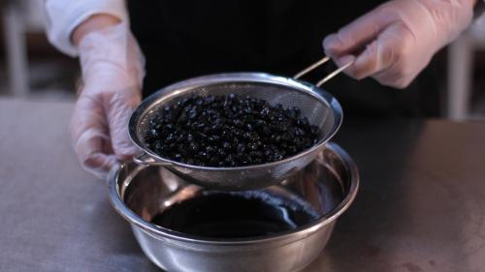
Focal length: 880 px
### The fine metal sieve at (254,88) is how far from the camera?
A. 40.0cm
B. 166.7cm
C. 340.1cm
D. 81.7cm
D

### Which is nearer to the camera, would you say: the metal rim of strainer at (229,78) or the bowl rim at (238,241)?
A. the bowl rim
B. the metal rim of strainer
A

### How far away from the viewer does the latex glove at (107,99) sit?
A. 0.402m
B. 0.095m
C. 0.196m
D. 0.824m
D

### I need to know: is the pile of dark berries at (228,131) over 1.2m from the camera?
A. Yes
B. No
B

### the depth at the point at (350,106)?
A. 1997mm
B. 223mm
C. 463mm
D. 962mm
D

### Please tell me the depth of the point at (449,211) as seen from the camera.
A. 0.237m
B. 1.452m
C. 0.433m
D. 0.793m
D

